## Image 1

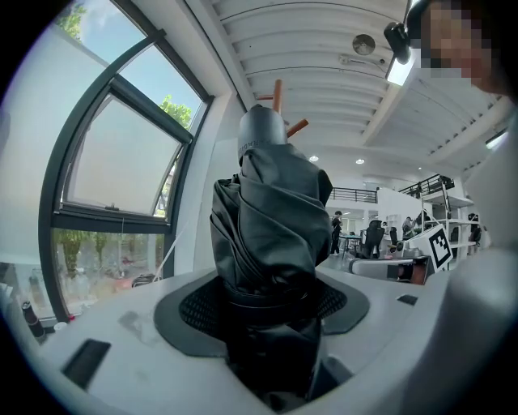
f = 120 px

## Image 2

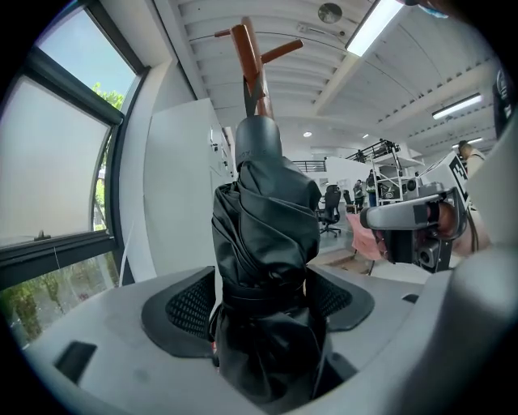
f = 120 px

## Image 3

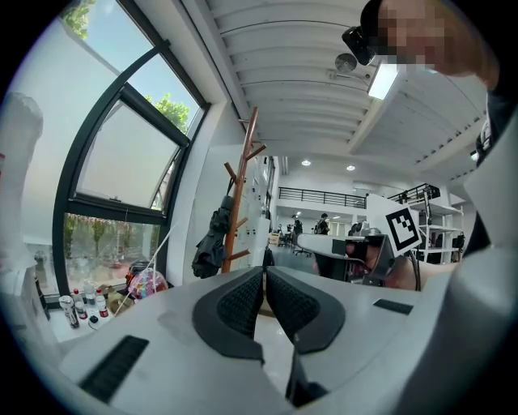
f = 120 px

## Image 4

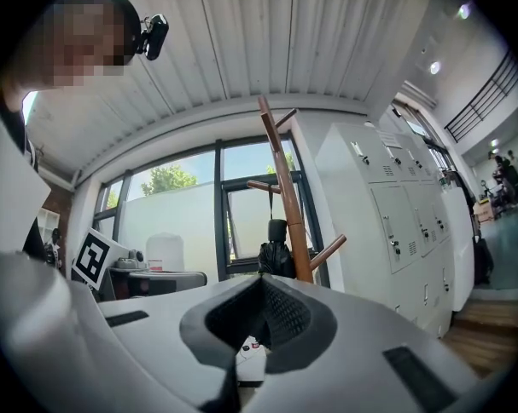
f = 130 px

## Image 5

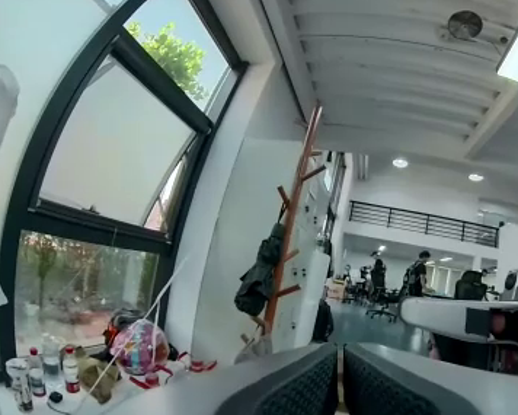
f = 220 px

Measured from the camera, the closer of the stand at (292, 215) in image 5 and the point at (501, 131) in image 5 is the stand at (292, 215) in image 5.
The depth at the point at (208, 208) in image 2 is 56 centimetres.
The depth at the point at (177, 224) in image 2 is 55 centimetres.
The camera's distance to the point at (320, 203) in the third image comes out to 432 centimetres.
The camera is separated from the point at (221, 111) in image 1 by 102 centimetres.
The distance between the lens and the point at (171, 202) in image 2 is 55 centimetres.
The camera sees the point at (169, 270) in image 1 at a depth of 85 centimetres.
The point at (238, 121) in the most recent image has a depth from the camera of 158 centimetres.
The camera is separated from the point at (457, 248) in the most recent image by 327 centimetres.
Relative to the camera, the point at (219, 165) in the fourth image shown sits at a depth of 139 centimetres.
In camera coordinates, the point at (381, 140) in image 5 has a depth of 229 centimetres.
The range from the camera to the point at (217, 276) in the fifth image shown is 129 centimetres.
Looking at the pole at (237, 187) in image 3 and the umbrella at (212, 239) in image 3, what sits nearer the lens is the umbrella.
